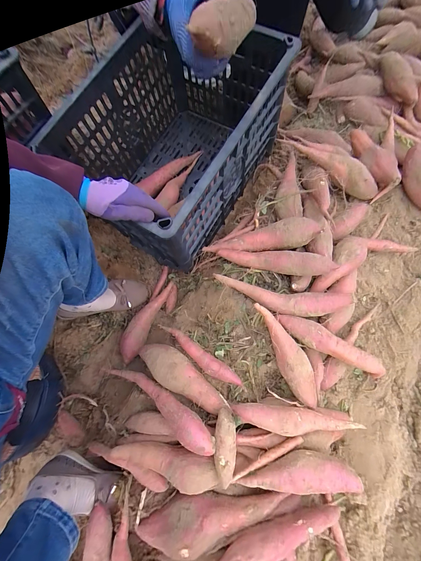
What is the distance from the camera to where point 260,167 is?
0.710 metres

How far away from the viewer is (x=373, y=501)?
43.4 centimetres

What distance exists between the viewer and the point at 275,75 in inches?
18.90

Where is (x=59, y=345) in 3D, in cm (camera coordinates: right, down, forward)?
(-38.8, 16.8, 63.0)

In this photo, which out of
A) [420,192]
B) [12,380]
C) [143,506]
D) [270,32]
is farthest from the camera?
[420,192]

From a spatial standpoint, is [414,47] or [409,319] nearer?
[409,319]

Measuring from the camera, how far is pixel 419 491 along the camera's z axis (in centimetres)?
49.7

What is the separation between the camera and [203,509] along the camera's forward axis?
0.421 metres

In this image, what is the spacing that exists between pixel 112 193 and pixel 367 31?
1237 millimetres

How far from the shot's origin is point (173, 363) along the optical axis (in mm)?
483

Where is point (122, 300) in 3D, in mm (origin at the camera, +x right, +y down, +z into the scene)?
(-225, 53, 629)

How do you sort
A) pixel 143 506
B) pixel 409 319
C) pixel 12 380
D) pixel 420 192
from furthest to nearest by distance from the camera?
pixel 420 192, pixel 409 319, pixel 143 506, pixel 12 380

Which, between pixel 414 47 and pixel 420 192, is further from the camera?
pixel 414 47

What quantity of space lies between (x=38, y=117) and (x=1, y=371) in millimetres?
559

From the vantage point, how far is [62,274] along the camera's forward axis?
1.010 ft

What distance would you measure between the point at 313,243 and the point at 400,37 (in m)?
0.942

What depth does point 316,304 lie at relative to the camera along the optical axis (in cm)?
48.6

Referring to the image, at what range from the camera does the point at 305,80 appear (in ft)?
3.093

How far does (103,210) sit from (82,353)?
0.432 metres

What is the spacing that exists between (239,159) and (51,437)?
0.784m

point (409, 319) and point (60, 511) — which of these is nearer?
point (60, 511)

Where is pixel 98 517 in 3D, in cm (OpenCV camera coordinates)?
(-19.2, 40.5, 41.9)

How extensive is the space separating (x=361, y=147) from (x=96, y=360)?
3.047 feet
